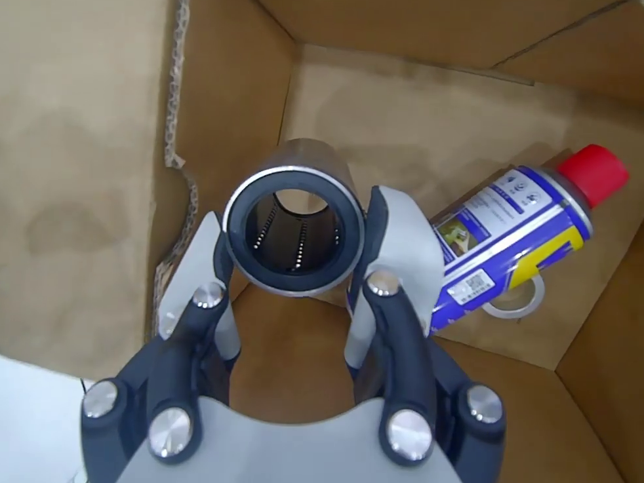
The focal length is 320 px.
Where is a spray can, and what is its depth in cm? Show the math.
Location: (511, 238)
Opposite edges: (486, 186), (540, 269)
Apparent size = sqrt((540 - 486)^2 + (269 - 186)^2) = 99 px
Real size ≈ 6.1 cm
Distance = focal length * real size / apparent size = 320 * 6.1 / 99 = 19.7 cm
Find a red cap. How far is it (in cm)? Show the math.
Location: (592, 175)
Opposite edges: (576, 152), (613, 193)
Apparent size = sqrt((613 - 576)^2 + (193 - 152)^2) = 55 px
Real size ≈ 3.3 cm
Distance = focal length * real size / apparent size = 320 * 3.3 / 55 = 19.2 cm
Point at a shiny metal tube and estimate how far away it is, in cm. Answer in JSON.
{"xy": [294, 225], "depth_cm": 15.2}
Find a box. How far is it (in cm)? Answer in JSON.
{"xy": [419, 2], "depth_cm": 12.9}
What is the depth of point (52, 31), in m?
0.117
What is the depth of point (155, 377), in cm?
6.8
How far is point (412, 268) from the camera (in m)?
0.088
